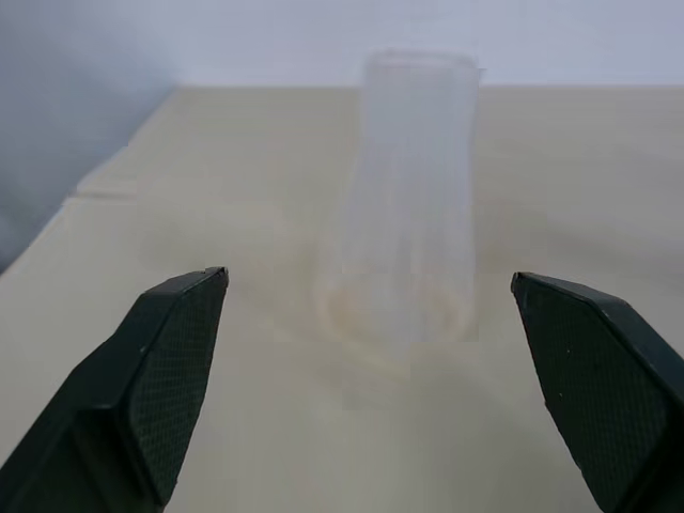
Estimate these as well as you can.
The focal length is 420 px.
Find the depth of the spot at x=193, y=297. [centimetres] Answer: It's 7.9 cm away.
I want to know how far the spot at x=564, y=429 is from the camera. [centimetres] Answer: It's roughly 8.0 cm from the lens.
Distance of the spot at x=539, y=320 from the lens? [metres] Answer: The spot at x=539, y=320 sits about 0.091 m away.
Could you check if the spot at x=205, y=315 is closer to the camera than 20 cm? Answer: Yep.
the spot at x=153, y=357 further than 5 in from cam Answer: Nope.
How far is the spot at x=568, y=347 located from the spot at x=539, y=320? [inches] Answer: They're about 0.5 in apart.
